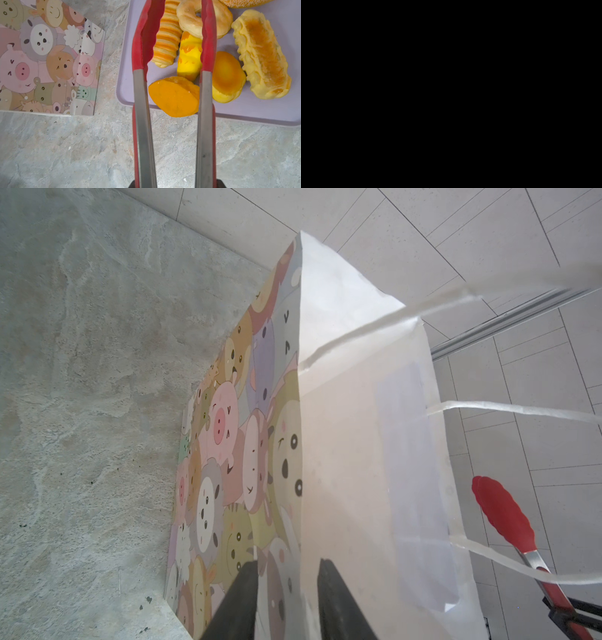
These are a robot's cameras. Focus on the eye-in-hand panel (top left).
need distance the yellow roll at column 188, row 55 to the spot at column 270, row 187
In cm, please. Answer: 25.2 centimeters.
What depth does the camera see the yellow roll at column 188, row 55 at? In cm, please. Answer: 30.5 centimeters.
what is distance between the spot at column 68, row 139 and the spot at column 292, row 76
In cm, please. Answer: 50.9 centimeters.
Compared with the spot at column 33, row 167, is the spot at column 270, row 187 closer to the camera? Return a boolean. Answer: True
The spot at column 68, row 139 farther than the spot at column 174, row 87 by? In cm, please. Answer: 18.4 centimeters.
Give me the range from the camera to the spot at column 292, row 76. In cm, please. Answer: 24.7 centimeters.
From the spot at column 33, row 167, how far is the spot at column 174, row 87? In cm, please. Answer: 46.2 centimeters.
